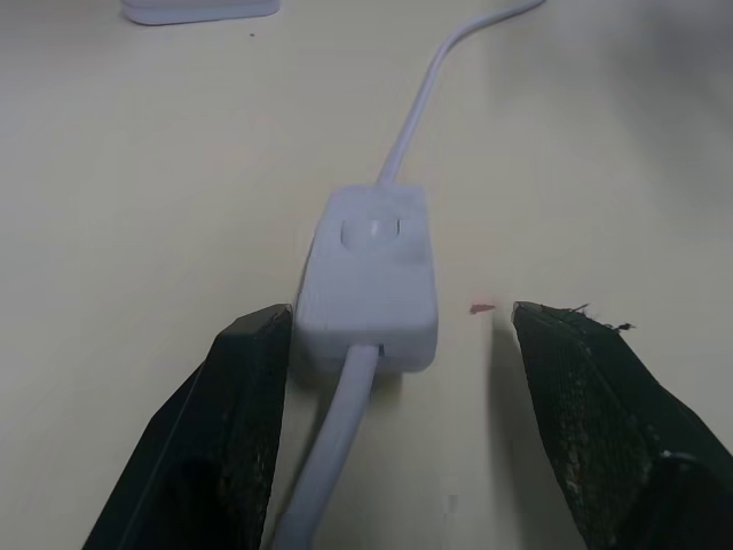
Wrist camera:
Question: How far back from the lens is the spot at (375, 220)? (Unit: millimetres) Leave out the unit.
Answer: 108

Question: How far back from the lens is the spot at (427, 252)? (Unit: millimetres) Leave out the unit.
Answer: 101

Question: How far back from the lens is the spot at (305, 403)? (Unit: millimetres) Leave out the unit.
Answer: 94

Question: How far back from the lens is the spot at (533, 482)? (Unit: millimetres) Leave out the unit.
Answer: 87

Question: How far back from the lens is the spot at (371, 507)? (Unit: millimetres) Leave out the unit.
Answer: 83

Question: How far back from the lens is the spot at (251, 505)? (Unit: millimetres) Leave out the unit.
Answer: 69

